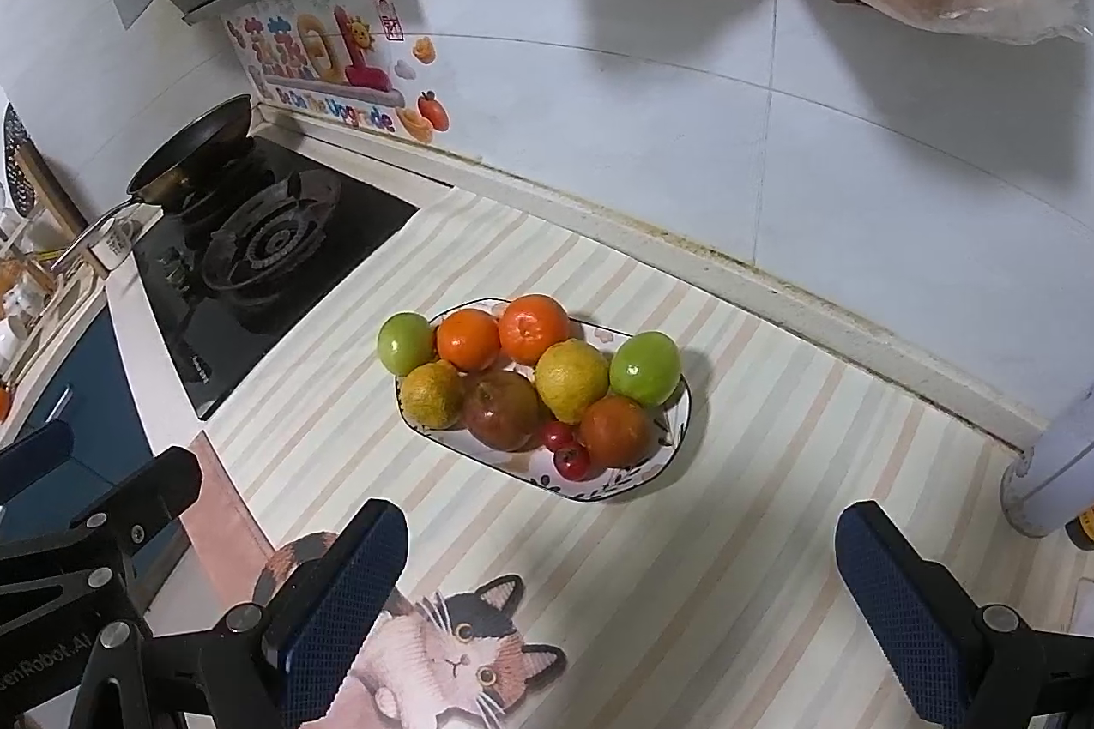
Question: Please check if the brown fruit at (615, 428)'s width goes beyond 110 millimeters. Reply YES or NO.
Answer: NO

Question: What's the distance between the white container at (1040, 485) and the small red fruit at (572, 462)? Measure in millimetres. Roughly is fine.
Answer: Roughly 376 millimeters.

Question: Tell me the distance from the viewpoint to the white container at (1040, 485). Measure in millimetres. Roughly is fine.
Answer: Depth: 310 millimeters.

